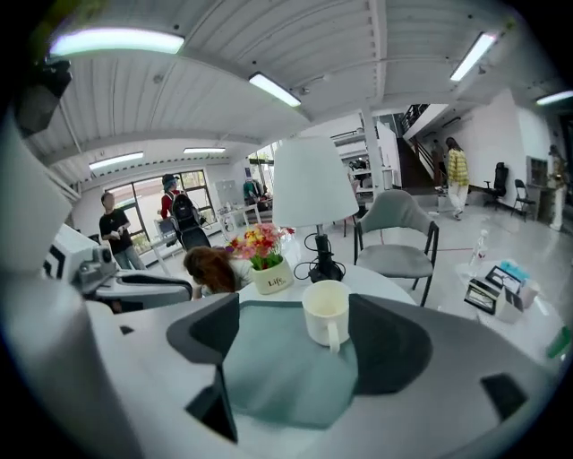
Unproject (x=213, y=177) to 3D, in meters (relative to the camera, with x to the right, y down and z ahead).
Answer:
(-2.769, -1.860, 4.406)

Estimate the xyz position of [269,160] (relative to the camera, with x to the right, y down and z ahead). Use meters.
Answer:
(-0.747, -2.610, 4.859)

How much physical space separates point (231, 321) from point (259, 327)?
9.87 inches

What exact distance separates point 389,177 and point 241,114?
4.966m

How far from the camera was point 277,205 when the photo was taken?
0.980 feet

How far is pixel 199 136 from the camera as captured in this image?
2541 millimetres

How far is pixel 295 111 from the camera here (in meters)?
2.522

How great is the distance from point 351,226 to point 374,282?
245.4 cm

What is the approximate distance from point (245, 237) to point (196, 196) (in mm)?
5150

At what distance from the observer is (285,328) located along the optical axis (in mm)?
248

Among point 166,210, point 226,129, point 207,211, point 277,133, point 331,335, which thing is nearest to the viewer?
point 331,335

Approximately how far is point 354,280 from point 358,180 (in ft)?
10.433

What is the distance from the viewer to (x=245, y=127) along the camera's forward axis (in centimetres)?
295.9

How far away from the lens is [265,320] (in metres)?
0.278

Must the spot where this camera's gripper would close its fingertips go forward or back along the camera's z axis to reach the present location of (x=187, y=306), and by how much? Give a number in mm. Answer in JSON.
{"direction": "back", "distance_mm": 58}

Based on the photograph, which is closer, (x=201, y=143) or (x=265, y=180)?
(x=201, y=143)

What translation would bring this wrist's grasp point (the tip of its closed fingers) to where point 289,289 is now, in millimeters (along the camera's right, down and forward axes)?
(8, 121, 266)

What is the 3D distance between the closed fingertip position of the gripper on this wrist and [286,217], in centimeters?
18.5

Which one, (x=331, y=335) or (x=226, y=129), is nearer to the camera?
(x=331, y=335)

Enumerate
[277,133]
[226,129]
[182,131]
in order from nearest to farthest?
[182,131] → [226,129] → [277,133]

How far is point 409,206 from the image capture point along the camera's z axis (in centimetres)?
74.6

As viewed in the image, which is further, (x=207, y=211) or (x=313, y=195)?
(x=207, y=211)

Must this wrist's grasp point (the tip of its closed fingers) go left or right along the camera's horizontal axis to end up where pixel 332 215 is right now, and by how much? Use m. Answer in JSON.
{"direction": "right", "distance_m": 0.087}

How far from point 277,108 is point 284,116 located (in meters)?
0.493

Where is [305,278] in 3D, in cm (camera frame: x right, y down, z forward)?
(5.0, 15.1, 39.8)

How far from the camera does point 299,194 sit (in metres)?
0.254

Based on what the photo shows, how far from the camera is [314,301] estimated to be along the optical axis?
21.2cm
